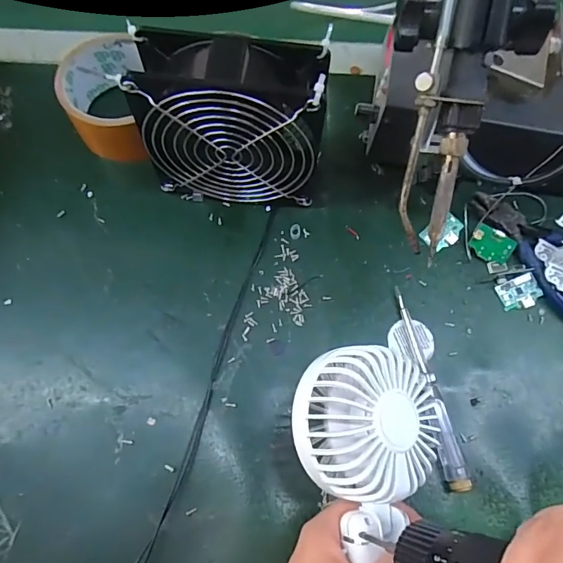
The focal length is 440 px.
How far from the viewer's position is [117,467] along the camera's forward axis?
289 millimetres

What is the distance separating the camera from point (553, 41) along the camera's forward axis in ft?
0.990

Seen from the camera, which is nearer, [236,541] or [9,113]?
[236,541]

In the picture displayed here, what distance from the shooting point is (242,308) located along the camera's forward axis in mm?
330

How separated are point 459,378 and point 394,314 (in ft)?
0.207

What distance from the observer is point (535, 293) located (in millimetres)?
334

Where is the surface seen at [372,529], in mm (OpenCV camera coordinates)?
(48, 132, 235)

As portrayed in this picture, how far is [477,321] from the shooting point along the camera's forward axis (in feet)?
1.083

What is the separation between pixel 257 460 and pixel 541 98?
0.313 metres

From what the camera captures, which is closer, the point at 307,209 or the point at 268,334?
the point at 268,334

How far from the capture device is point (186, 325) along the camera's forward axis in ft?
1.064

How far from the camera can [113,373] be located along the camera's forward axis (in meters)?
0.311

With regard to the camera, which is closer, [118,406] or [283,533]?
[283,533]

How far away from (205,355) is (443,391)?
17.0 centimetres

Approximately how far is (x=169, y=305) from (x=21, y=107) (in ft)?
0.746

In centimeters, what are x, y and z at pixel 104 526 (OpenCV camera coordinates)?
(-11.0, 15.3, 27.7)

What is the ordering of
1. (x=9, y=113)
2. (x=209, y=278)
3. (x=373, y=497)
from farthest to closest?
(x=9, y=113) > (x=209, y=278) > (x=373, y=497)

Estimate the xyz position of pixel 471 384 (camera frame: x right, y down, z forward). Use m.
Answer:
(0.135, 0.073, 0.315)

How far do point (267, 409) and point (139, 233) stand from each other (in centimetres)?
16.7

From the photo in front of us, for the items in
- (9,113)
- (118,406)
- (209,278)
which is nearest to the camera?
(118,406)

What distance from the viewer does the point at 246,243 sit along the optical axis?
348 millimetres

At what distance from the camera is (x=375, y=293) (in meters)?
0.333

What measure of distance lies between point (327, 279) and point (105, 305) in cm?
16.6
